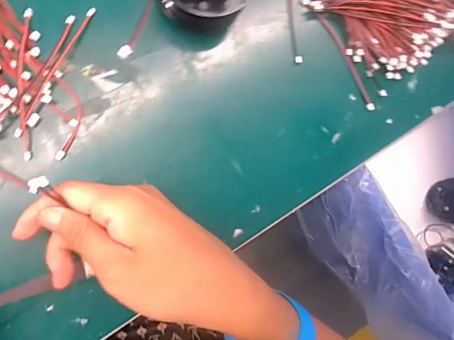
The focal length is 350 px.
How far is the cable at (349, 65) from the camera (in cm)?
29.5
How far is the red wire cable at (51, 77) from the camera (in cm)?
25.6
